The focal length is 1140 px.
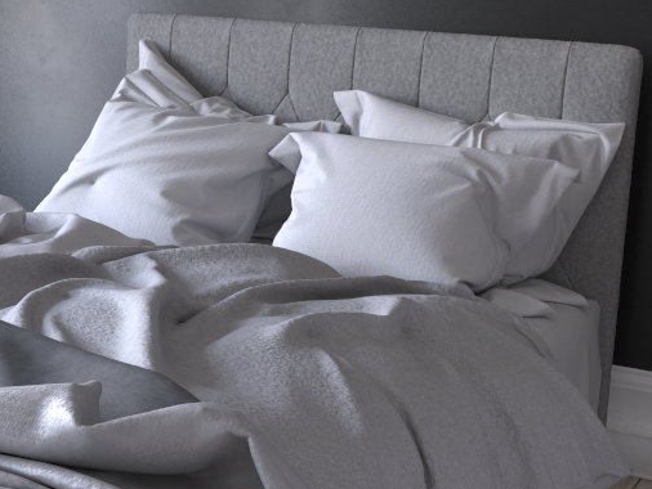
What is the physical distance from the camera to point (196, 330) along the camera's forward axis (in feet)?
7.48

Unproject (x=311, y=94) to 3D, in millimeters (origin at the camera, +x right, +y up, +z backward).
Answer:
(-46, 477, -3647)

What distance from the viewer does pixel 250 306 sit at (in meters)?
2.41

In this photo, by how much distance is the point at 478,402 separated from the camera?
7.51ft

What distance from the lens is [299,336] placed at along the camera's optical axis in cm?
215

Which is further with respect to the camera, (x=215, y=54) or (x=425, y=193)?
(x=215, y=54)

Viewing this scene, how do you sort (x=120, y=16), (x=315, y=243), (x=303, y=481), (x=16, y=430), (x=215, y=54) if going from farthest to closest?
(x=120, y=16), (x=215, y=54), (x=315, y=243), (x=303, y=481), (x=16, y=430)

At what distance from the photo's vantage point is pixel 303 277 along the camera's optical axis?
106 inches

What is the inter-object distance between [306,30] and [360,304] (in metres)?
1.46

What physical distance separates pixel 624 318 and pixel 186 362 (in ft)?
5.87

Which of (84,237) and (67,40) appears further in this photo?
(67,40)

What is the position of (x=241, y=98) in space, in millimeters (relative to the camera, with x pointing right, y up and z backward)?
(-272, 478, -3771)

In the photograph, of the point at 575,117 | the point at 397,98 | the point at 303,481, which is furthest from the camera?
the point at 397,98

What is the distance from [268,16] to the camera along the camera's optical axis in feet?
12.8

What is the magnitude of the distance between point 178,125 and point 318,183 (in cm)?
56

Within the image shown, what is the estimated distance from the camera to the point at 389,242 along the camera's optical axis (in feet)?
9.44

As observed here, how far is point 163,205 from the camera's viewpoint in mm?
3220

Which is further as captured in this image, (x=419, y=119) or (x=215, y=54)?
(x=215, y=54)

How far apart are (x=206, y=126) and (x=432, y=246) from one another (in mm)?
897

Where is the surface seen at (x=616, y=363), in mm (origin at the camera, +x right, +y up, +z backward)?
(893, -368, -3454)

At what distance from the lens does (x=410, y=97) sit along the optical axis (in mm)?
3490

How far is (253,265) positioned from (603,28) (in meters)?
1.39

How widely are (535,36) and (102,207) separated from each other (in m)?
1.38
